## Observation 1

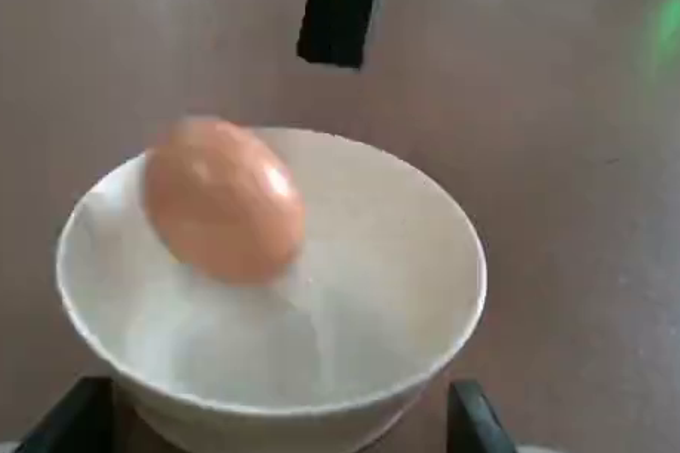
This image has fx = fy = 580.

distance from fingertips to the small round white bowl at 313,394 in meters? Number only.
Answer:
0.016
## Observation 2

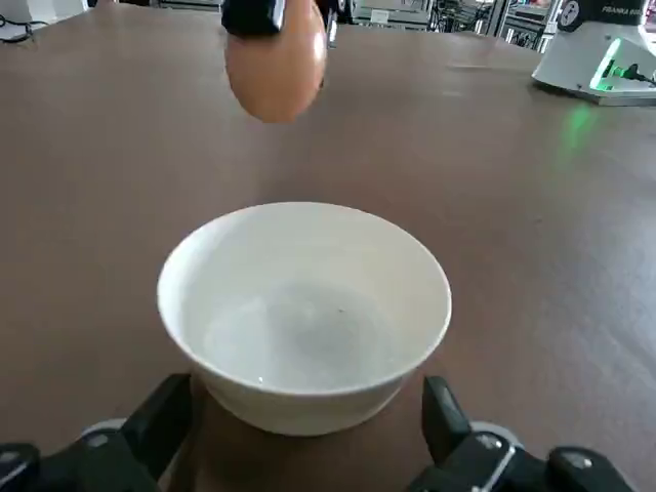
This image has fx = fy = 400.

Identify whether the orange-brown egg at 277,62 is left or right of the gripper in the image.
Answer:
left
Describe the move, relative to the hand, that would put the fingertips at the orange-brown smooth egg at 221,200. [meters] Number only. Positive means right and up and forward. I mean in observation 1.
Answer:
-0.019, 0.049, 0.019
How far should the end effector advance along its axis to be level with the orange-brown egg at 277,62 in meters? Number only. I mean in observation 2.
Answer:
0.045
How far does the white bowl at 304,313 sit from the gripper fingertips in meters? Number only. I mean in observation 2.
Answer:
0.043
